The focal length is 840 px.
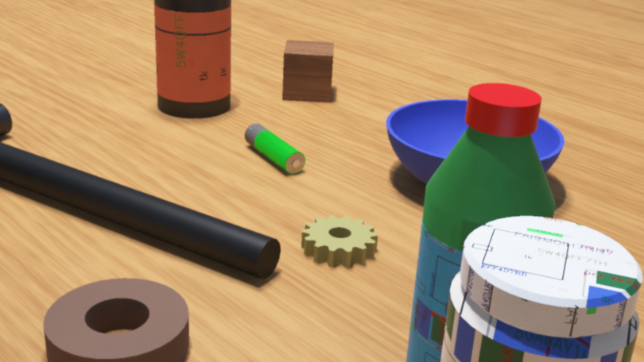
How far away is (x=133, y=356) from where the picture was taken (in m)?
0.40

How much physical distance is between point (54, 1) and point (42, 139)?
18.40 inches

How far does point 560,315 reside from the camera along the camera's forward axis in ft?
0.89

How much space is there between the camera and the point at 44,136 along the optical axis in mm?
675

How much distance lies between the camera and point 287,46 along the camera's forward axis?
30.87 inches

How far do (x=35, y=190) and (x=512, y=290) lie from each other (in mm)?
394

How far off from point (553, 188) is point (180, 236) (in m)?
0.29

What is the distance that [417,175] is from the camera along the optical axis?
0.60 metres

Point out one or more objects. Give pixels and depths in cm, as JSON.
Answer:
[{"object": "gear", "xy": [339, 241], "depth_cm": 52.0}, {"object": "jar", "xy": [541, 302], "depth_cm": 27.1}, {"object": "battery", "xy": [275, 148], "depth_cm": 63.8}]

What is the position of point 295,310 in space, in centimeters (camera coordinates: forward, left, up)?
(47.0, 1.5, -7.2)

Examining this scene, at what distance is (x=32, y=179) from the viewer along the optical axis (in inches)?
22.33

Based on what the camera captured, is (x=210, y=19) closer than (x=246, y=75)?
Yes

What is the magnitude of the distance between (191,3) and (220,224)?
0.833ft

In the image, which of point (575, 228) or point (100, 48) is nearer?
point (575, 228)

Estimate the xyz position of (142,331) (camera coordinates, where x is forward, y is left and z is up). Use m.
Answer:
(0.413, 0.088, -0.074)

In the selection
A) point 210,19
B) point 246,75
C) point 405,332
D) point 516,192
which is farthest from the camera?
point 246,75

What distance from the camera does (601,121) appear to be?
30.43 inches

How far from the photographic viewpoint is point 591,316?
0.890 ft
